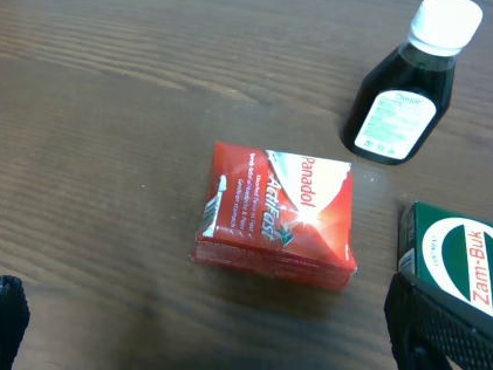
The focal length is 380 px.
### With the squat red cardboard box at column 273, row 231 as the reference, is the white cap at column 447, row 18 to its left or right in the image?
right

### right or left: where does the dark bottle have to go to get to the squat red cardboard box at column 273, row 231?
left

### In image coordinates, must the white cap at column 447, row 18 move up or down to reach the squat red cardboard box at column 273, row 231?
down

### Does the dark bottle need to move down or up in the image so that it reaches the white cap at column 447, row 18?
up

